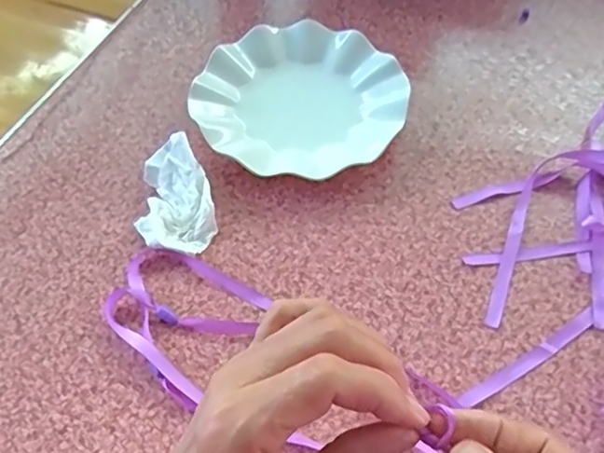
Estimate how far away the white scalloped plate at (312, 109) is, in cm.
50.7
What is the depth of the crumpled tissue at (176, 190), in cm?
44.6
